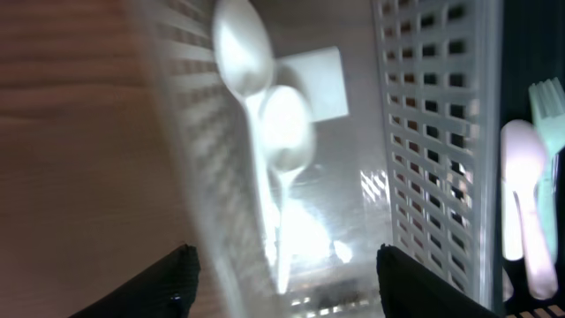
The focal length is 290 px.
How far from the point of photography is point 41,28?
0.567 feet

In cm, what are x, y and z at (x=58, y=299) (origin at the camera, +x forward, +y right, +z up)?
(23.0, -18.3, -11.3)

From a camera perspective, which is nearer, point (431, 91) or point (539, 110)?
point (431, 91)

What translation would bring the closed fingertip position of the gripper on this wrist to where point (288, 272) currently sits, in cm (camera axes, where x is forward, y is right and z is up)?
(13.8, 0.4, -5.8)

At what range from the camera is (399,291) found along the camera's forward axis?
0.251 ft

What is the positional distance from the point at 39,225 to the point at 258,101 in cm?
18.8

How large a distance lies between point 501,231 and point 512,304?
0.073m

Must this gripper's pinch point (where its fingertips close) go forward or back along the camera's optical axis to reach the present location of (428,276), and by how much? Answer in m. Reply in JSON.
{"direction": "back", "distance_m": 0.026}

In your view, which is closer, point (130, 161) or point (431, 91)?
point (431, 91)

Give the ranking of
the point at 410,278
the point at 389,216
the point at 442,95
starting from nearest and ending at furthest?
the point at 410,278, the point at 442,95, the point at 389,216

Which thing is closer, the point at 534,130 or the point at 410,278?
the point at 410,278

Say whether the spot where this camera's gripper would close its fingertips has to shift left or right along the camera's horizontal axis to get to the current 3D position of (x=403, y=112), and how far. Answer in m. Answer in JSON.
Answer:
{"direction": "right", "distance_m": 0.074}

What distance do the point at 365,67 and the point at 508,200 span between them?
15.4 centimetres

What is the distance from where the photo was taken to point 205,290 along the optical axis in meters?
0.237

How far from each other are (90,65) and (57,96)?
0.101 ft

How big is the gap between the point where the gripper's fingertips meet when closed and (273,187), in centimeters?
11.5

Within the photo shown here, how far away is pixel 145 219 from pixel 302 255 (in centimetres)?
12.4

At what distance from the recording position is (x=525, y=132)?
19.7 cm

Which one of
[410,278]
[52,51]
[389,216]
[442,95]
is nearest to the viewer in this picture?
[410,278]

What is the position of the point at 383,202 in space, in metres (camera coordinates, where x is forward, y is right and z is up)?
(0.221, 0.077, -0.033)

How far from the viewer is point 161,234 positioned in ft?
0.719

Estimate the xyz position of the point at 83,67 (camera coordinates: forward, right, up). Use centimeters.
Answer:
(18.1, -12.8, 5.9)

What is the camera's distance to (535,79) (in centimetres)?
19.4

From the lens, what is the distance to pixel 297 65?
0.186 m

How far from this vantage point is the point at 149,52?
0.181 m

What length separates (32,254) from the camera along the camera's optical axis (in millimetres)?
217

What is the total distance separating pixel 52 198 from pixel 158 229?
0.077 metres
